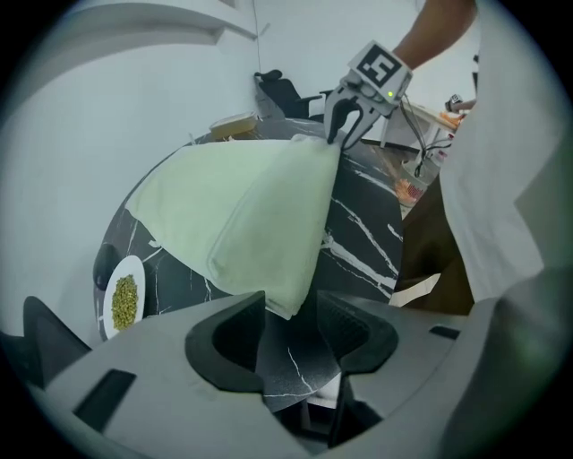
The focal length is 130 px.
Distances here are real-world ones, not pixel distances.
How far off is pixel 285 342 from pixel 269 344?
0.59 inches

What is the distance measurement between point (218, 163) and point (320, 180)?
23.5 centimetres

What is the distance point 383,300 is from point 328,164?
20.5 centimetres

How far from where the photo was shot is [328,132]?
0.762 ft

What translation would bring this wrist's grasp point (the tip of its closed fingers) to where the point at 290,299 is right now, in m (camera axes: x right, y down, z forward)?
(-0.006, 0.007, -0.005)

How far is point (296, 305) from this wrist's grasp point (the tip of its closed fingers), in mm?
16

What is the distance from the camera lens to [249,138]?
34.6 centimetres

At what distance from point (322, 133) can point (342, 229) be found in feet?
1.01

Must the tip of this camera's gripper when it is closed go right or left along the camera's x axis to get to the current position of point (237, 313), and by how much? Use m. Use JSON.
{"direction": "left", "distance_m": 0.033}

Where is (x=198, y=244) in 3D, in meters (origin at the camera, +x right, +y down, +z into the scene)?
(-0.121, 0.021, 0.161)

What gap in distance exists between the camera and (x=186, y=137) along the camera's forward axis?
24.06 inches

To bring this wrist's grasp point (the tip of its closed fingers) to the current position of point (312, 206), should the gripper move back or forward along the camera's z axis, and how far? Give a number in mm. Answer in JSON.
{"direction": "forward", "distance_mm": 31}

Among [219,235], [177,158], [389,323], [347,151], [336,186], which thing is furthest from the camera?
[177,158]

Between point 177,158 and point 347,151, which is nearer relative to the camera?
point 347,151

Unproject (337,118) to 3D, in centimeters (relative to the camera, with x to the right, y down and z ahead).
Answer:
(9.6, -21.5, 21.3)

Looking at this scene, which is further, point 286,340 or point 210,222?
point 210,222

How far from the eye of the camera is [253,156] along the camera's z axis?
0.26 m

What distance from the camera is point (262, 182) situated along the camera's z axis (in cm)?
20.3

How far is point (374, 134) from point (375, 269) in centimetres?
230.1

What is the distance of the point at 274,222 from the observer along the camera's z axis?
0.447 ft

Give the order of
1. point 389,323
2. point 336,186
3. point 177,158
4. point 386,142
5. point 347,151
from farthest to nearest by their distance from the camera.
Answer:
point 386,142, point 177,158, point 347,151, point 336,186, point 389,323

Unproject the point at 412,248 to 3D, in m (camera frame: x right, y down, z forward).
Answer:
(0.224, 0.037, 0.191)

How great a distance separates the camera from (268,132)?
35.7 cm

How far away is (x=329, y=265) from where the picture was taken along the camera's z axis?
0.13 meters

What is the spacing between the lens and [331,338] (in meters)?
0.07

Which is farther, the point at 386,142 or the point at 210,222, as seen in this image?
the point at 386,142

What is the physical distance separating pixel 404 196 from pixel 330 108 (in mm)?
1225
